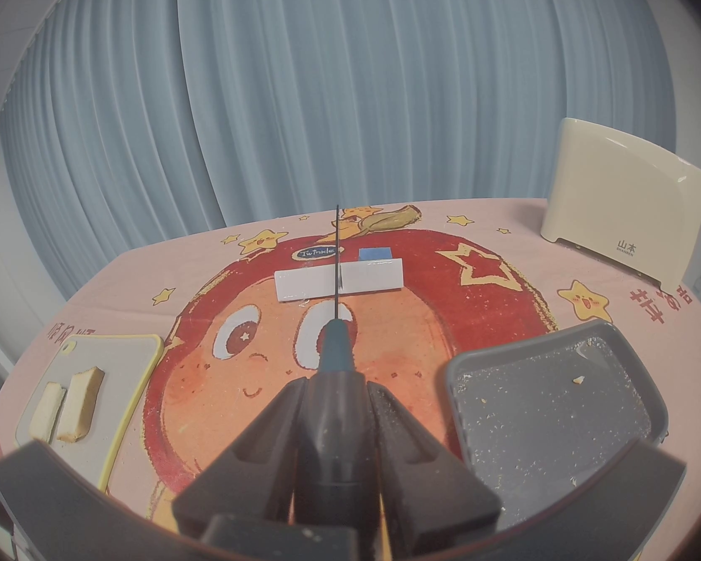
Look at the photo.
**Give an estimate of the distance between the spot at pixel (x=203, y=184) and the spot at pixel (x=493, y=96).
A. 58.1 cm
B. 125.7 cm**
B.

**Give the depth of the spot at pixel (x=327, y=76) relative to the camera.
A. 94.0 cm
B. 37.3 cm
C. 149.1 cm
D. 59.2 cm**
D.

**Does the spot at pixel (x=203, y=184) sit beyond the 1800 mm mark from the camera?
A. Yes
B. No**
B.

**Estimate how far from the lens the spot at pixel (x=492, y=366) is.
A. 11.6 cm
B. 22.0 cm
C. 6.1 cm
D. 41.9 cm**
A.

